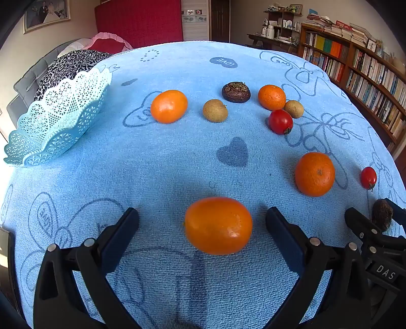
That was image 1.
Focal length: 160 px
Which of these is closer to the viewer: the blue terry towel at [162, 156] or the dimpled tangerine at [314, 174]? The dimpled tangerine.
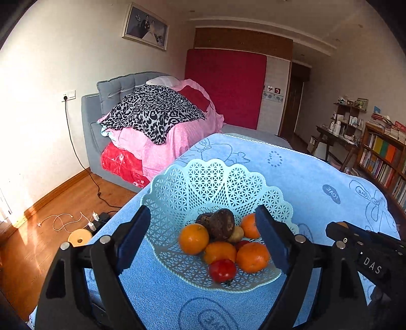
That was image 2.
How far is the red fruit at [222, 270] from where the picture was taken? 129 millimetres.
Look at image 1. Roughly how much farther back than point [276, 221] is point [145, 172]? 46 millimetres.
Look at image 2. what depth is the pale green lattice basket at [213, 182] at 278 millimetres.
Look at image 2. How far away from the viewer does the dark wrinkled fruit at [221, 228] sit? 178 millimetres.
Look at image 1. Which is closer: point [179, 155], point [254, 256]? Point [254, 256].
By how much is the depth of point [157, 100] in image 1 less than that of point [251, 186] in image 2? 114 millimetres.
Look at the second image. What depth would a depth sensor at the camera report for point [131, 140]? 1135 millimetres.
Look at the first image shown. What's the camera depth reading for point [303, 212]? 105 millimetres.
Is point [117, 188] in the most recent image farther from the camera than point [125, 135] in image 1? Yes.
